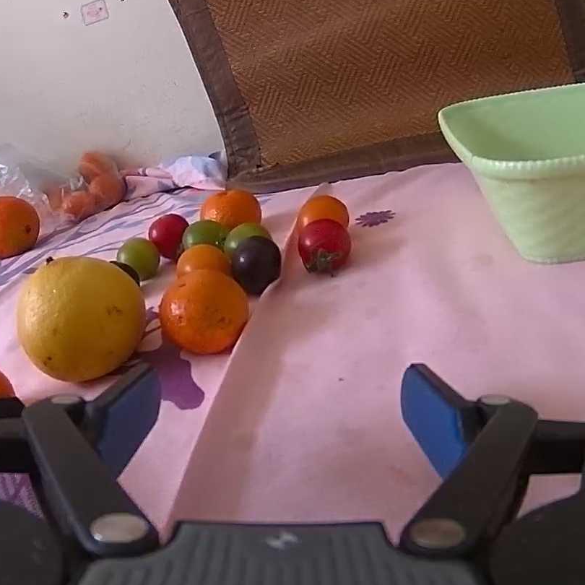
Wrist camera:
Operator: Listing them left to right as the camera sees them, which should I name first, the yellow fruit near [79, 309] or the orange near [204, 313]?
Robot: the yellow fruit
Operator: After swapping the positions of the yellow fruit near [79, 309] and the orange near [204, 313] in an editor, which side of the orange near [204, 313] is the yellow fruit near [79, 309] on, left or right?
Robot: right
Operator: If a sonar at the camera pinged, whose echo would come back first, the small red fruit near [167, 231] or the orange near [204, 313]?
Robot: the orange
